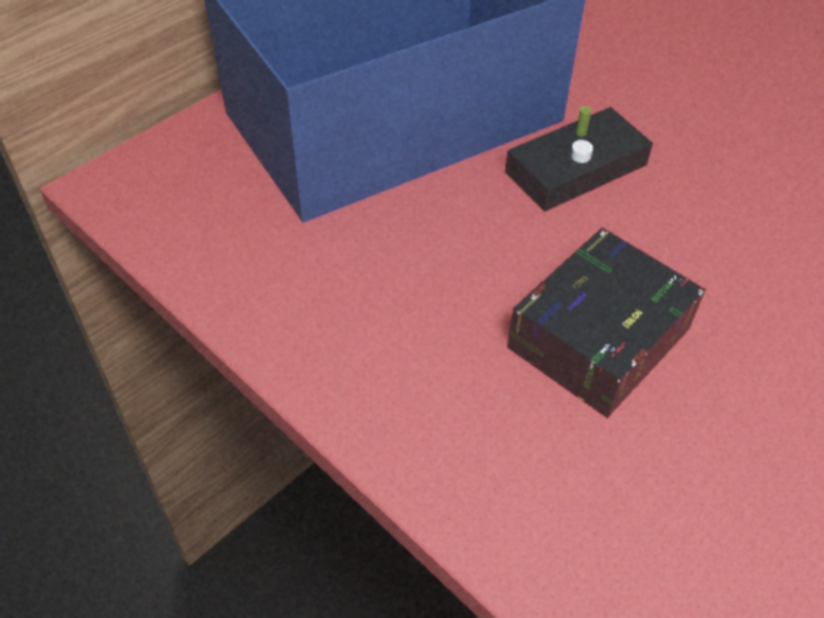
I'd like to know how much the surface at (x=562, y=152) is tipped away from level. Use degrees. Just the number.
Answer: 1
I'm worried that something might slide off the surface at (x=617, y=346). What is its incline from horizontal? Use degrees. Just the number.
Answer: 0
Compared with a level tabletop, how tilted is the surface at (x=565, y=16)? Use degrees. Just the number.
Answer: 90
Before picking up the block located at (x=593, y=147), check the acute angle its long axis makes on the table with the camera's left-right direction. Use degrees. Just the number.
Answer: 32
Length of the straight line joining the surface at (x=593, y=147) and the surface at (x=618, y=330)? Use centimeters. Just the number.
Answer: 25
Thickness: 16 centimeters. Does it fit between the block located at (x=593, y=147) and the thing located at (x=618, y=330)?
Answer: no
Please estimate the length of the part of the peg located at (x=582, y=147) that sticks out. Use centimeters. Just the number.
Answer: 1
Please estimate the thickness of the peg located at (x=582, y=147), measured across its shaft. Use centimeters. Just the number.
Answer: 2
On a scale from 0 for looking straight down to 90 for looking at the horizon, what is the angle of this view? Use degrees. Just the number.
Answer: 39
